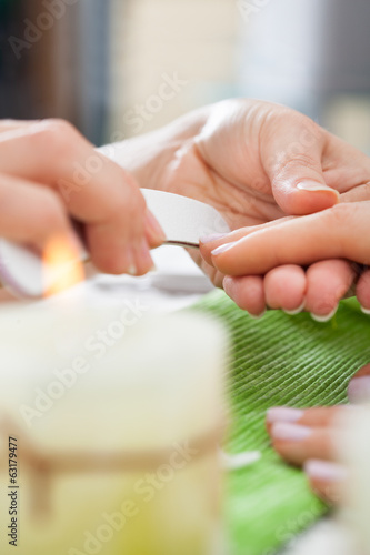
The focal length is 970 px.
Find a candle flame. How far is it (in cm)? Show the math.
Pixel: (61, 266)
Edges: (60, 292), (61, 238)
Apparent size = sqrt((61 - 60)**2 + (292 - 238)**2) = 54 px
Real size ~ 1.7 cm
Distance = focal length * real size / apparent size = 970 * 1.7 / 54 = 30.5 cm
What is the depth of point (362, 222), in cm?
36.4
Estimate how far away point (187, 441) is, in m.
0.275
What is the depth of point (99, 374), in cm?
26.9
